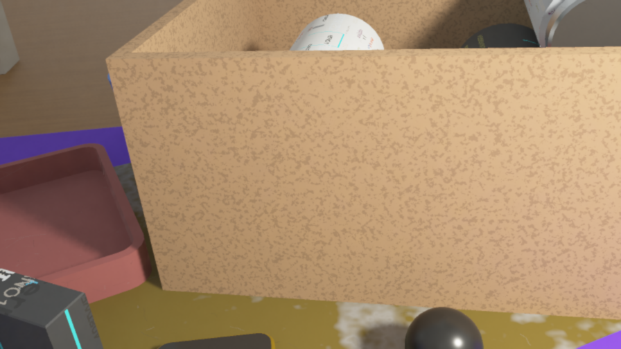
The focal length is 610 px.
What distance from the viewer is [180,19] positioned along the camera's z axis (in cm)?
42.3

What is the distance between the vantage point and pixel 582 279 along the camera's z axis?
36.6 centimetres

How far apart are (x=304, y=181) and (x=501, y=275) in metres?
0.134

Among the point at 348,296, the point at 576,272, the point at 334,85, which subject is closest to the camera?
the point at 334,85

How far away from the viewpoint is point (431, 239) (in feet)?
1.215

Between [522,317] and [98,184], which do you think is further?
[98,184]

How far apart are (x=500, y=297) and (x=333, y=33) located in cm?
20.8

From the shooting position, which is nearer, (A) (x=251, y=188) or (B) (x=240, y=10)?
(A) (x=251, y=188)

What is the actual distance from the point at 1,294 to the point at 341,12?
15.91 inches

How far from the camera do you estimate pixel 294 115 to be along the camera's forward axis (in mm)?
344

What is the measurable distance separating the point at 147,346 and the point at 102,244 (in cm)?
12.5

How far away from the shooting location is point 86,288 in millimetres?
419

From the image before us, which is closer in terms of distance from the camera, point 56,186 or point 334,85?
point 334,85

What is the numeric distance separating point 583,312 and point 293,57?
0.237 metres

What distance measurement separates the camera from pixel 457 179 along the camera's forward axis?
34.7cm

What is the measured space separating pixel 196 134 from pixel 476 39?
0.870 ft

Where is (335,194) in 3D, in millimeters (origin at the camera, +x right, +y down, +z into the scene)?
(15, 12, 366)

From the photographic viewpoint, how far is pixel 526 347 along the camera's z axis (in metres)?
0.362

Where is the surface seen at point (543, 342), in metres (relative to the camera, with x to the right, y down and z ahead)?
(0.138, 0.100, 0.365)

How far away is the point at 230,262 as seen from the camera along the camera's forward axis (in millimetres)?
408

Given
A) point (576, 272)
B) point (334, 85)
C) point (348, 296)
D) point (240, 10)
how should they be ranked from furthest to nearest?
1. point (240, 10)
2. point (348, 296)
3. point (576, 272)
4. point (334, 85)

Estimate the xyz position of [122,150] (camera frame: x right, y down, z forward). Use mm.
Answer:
(-194, -25, 630)

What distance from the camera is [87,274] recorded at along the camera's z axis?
0.414 metres
